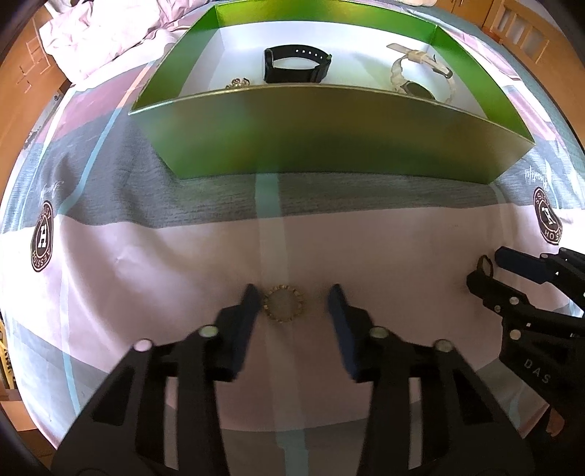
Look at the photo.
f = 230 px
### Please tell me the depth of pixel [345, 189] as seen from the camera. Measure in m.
0.144 m

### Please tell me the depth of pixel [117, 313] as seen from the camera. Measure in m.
0.114 m

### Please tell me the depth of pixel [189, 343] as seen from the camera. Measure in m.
0.069 m

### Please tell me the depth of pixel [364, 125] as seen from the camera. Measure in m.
0.104 m

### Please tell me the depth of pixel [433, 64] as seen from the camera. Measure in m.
0.121 m

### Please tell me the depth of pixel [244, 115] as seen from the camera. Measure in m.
0.096 m

